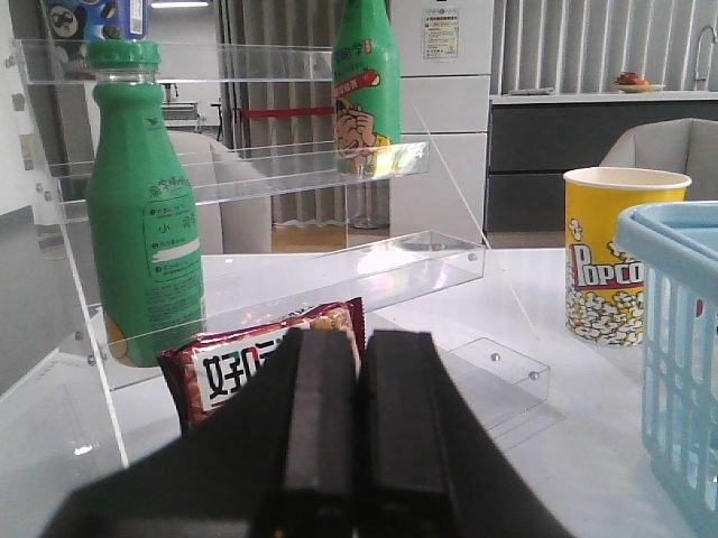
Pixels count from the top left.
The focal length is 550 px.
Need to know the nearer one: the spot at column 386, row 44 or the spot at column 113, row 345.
The spot at column 113, row 345 is closer.
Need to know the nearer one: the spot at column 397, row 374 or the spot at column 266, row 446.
The spot at column 266, row 446 is closer.
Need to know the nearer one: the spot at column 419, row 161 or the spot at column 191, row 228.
The spot at column 191, row 228 is closer.
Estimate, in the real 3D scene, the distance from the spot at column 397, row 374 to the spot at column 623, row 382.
They're about 50.0 centimetres apart.
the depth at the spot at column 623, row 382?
Close to 52.0 centimetres.
